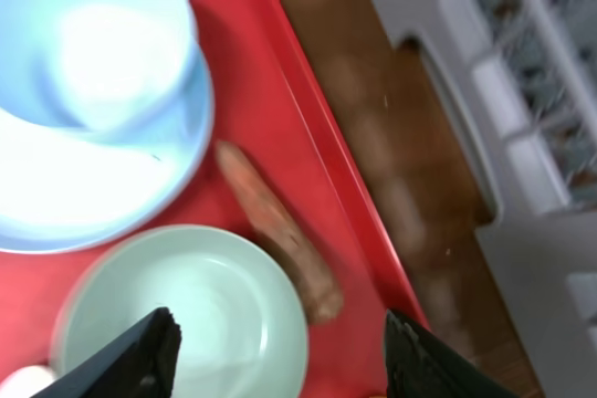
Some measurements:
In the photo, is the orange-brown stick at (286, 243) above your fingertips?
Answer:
yes
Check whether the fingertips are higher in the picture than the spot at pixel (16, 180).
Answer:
no
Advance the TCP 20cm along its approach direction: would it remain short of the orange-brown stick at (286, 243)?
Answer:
no
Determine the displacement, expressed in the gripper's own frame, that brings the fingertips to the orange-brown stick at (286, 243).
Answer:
right 0.4cm, down 4.2cm, forward 10.6cm
